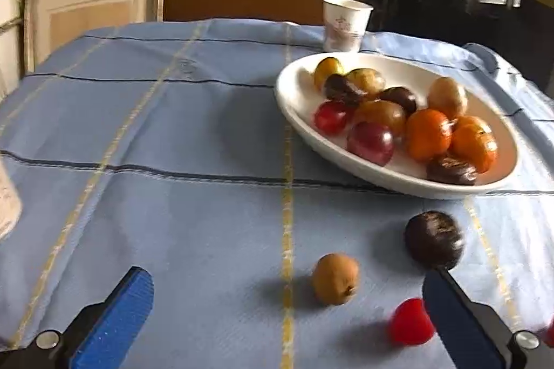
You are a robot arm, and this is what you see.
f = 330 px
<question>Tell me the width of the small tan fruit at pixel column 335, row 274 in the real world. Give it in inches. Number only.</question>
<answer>1.0</answer>
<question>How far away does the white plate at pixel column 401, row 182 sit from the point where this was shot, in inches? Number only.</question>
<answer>8.7</answer>
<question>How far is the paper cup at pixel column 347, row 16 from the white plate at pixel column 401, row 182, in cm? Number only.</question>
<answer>32.8</answer>
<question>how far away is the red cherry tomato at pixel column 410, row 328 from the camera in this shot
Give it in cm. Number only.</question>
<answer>15.4</answer>
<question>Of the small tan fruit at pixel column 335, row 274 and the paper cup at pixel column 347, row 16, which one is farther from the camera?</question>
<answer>paper cup</answer>
